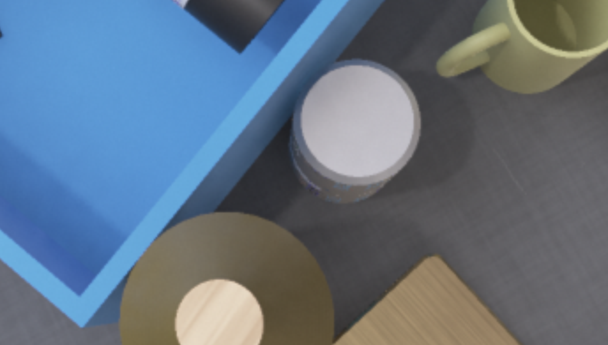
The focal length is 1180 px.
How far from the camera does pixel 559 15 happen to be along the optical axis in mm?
739

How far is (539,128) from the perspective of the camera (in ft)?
2.411

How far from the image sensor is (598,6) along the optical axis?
0.685m

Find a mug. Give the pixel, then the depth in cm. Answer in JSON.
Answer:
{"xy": [555, 9], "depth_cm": 73.9}

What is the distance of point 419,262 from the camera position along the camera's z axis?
71.3cm

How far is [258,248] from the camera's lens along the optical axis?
46.5 centimetres
